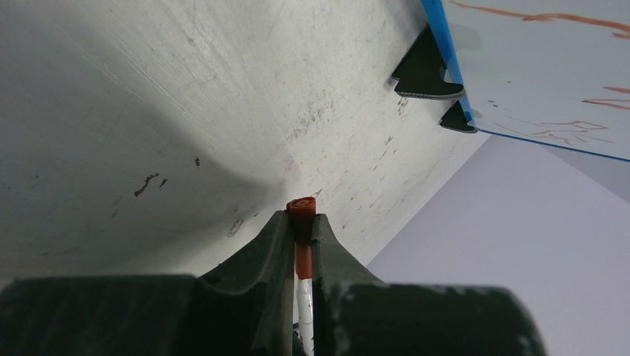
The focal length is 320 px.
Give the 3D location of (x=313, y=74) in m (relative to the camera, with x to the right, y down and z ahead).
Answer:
(0.000, -0.037, 0.111)

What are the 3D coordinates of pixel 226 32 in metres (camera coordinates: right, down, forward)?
(-0.020, -0.035, 0.076)

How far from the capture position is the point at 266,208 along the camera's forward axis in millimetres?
158

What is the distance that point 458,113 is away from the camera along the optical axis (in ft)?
0.935

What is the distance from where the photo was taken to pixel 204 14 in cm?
6.9

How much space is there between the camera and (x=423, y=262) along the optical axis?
2.720 ft

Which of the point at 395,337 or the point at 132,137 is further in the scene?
the point at 132,137

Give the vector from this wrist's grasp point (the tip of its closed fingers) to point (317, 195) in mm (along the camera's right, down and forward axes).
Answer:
(8, -9, 47)

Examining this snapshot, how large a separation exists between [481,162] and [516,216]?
0.553 feet

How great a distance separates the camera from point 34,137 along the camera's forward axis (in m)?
0.061

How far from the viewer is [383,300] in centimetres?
3.2

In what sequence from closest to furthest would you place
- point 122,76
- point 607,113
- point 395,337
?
point 395,337
point 122,76
point 607,113

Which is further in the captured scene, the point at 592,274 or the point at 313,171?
the point at 592,274

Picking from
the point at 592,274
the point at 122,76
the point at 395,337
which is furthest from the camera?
the point at 592,274

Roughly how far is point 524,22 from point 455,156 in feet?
1.680

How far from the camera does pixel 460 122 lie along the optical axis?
284 millimetres

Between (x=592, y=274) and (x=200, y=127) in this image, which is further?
(x=592, y=274)

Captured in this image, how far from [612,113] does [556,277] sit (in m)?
0.798

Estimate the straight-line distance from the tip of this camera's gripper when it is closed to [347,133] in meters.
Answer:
0.050

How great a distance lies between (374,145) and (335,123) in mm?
69

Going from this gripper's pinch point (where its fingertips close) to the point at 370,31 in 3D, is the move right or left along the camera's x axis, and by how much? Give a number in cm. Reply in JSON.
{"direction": "right", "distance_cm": 2.6}

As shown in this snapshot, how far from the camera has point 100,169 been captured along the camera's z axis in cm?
7.6

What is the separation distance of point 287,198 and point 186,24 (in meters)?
0.109

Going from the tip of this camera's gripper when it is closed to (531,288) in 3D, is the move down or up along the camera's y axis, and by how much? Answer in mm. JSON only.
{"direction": "down", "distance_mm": 238}

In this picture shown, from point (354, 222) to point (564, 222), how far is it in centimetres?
75.4

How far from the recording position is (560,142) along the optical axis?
265mm

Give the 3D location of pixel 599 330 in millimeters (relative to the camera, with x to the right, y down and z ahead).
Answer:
(639, 332, 711)
